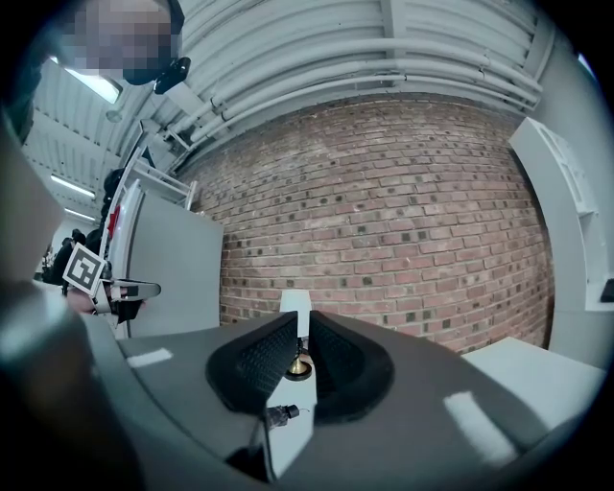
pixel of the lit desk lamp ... can't see any lit desk lamp
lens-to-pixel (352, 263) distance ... 623 mm
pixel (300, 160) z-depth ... 840 mm
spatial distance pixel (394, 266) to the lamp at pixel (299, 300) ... 424 mm
